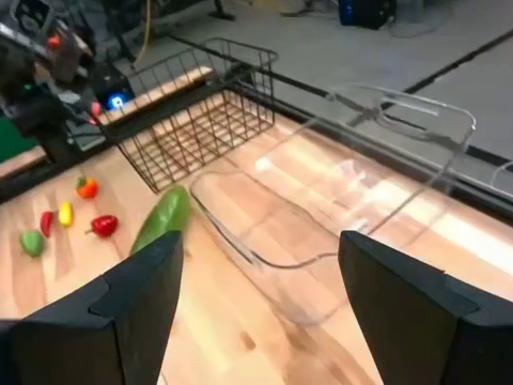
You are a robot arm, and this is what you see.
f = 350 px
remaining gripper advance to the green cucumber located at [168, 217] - 0.301 m.
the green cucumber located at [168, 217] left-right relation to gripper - Left.
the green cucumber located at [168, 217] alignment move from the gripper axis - Left by 0.098 m; down by 0.128 m.
